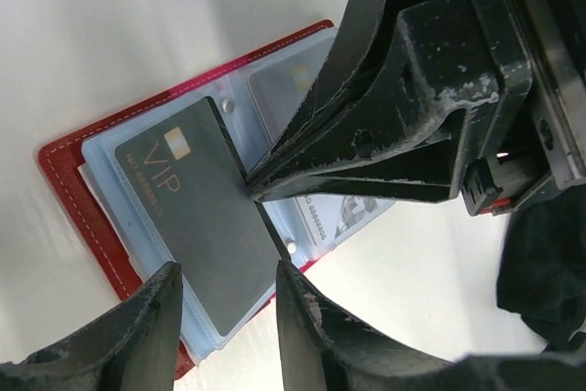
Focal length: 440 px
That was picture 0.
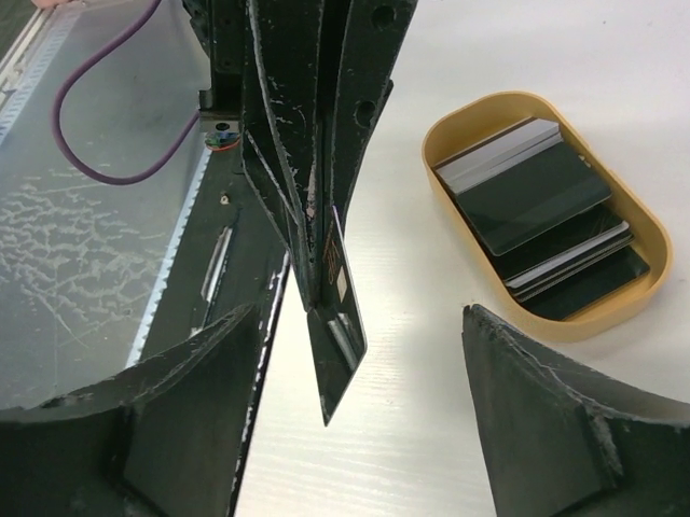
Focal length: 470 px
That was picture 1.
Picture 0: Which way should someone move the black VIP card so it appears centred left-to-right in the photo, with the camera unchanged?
Right.
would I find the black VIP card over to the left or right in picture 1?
Right.
